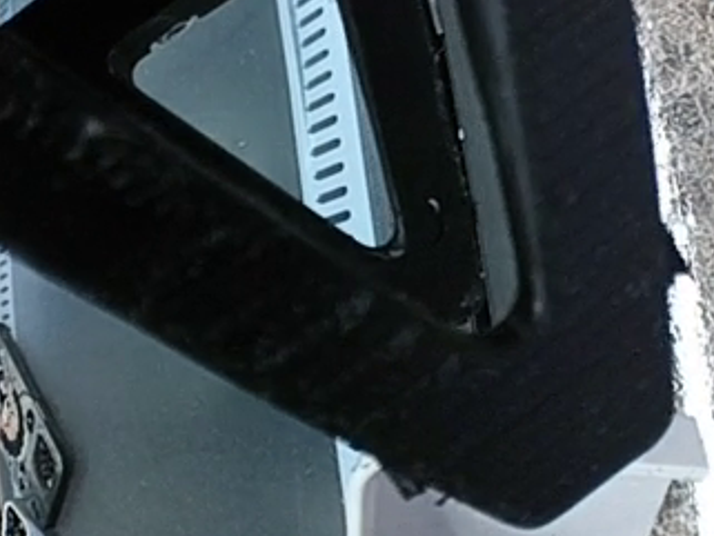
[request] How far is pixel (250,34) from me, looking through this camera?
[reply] 0.374 m or so.
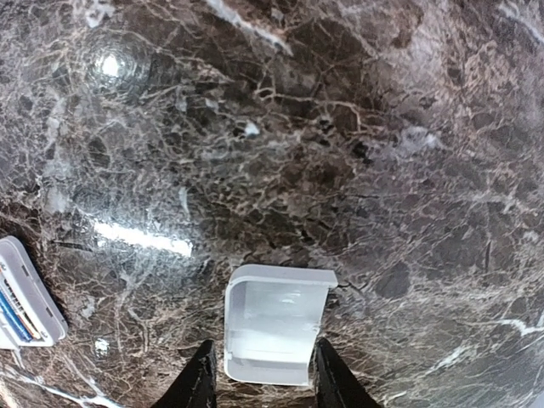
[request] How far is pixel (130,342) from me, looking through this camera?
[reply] 0.113 m or so.
